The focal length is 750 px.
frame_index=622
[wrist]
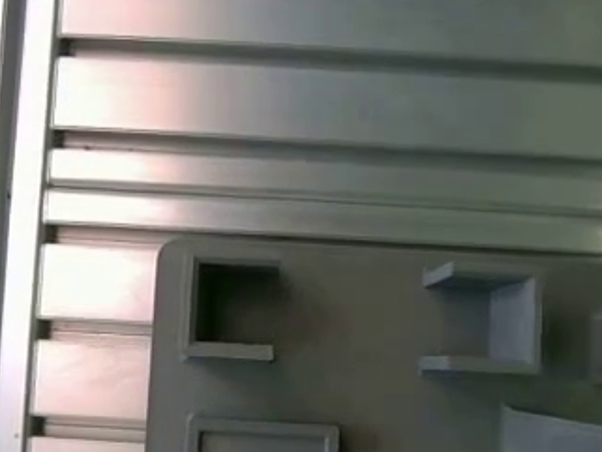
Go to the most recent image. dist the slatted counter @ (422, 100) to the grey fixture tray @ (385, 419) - 13 cm
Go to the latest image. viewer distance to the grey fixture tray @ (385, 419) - 29 cm
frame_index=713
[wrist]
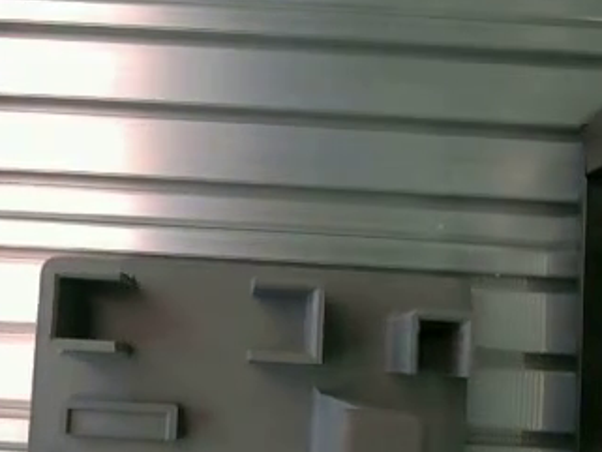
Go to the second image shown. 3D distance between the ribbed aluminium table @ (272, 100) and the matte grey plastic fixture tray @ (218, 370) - 14 cm
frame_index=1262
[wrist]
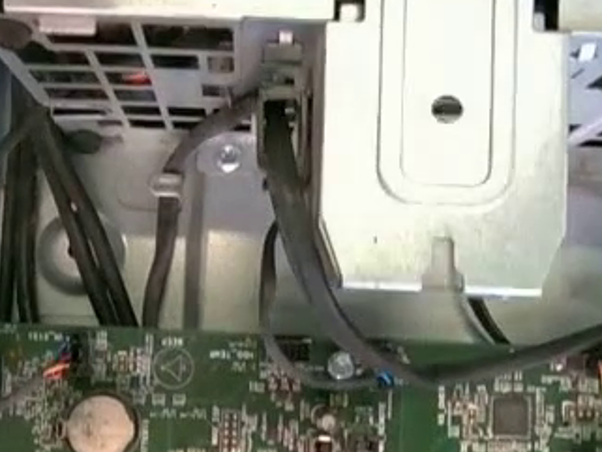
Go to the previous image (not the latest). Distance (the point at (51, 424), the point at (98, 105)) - 17 cm
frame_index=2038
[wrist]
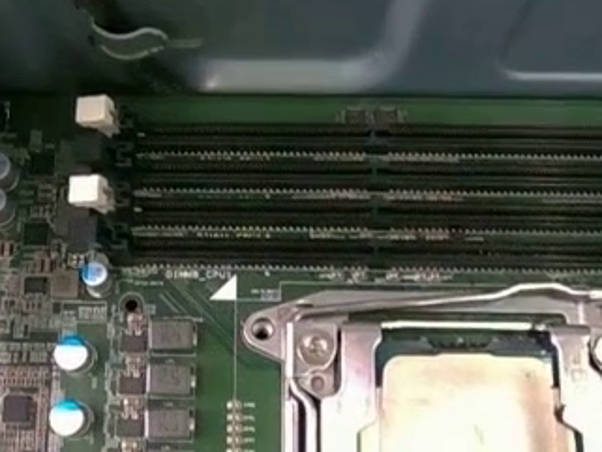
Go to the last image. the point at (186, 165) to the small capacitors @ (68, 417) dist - 7 cm
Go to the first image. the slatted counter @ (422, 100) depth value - 33 cm
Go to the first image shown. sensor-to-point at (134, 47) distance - 32 cm
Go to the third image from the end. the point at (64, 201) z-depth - 38 cm
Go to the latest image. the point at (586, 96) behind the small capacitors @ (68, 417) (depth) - 5 cm
